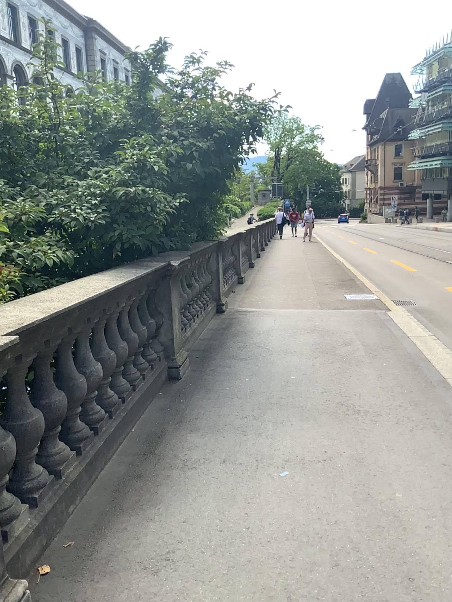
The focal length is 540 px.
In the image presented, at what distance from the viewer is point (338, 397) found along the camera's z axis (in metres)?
4.09

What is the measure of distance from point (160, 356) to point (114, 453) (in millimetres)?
1440

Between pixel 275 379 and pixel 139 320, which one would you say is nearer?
pixel 139 320

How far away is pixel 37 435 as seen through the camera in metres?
2.43

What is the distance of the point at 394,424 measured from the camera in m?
3.59

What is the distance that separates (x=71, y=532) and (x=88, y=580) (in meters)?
0.36

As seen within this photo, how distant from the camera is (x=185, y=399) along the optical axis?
13.6 ft

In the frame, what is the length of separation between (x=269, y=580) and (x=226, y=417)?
1.67 meters

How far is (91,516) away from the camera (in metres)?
2.58

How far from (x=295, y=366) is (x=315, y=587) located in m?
2.79

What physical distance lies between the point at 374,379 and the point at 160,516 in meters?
2.42

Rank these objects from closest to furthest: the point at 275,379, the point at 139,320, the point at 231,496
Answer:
the point at 231,496 → the point at 139,320 → the point at 275,379

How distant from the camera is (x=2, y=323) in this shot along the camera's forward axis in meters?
1.97

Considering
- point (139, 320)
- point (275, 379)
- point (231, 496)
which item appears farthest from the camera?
point (275, 379)

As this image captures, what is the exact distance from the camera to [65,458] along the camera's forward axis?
2722 millimetres

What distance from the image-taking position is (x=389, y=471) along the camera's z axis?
3016mm

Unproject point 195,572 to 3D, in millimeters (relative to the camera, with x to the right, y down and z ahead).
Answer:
(-120, 1085, 2187)

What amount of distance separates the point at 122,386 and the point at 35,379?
4.27 ft

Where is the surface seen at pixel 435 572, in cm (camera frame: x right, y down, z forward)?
(84, 109, 222)

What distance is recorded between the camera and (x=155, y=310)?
445 cm

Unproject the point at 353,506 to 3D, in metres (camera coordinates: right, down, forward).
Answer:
(0.62, 1.00, 2.67)
